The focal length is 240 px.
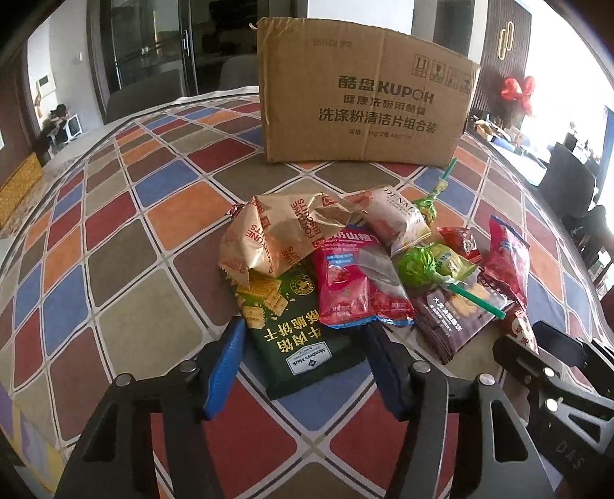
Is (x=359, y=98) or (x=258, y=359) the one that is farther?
(x=359, y=98)

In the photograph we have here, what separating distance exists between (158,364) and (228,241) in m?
0.08

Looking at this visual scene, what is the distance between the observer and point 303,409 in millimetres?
98

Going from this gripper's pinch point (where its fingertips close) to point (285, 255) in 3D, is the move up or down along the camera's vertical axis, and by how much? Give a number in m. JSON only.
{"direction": "up", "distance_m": 0.038}

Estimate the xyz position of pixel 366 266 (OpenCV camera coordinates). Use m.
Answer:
(0.035, 0.003, 0.130)

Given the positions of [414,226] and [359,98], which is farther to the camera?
[359,98]

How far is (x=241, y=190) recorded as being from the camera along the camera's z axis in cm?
20.1

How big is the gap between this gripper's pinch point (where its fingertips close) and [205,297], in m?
0.06

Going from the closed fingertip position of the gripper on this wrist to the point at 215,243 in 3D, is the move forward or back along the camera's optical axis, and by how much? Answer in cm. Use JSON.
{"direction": "forward", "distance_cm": 3.1}

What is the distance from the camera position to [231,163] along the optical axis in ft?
0.77

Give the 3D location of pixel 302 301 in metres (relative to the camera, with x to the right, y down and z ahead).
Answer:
(-0.001, 0.021, 0.121)

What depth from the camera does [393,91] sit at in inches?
6.56

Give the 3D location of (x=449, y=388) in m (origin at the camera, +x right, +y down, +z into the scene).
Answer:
(0.051, 0.045, 0.063)

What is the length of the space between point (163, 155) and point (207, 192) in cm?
14.4

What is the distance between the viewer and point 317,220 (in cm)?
11.2

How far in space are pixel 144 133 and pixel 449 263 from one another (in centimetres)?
53.4

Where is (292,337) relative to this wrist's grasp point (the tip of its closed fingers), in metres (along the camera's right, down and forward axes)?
(-0.005, 0.003, -0.020)

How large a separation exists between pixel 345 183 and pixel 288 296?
0.441ft

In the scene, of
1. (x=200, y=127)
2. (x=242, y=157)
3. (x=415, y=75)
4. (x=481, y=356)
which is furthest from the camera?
(x=200, y=127)

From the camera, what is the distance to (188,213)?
0.18 metres

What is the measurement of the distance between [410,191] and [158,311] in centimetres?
23.5

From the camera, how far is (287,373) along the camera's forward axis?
103 millimetres

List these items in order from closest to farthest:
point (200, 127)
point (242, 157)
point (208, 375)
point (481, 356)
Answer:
1. point (208, 375)
2. point (481, 356)
3. point (242, 157)
4. point (200, 127)

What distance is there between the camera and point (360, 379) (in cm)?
10.7

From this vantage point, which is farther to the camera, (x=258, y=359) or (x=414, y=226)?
(x=414, y=226)

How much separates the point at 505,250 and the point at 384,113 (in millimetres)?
165

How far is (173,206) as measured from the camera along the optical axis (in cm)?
18.8
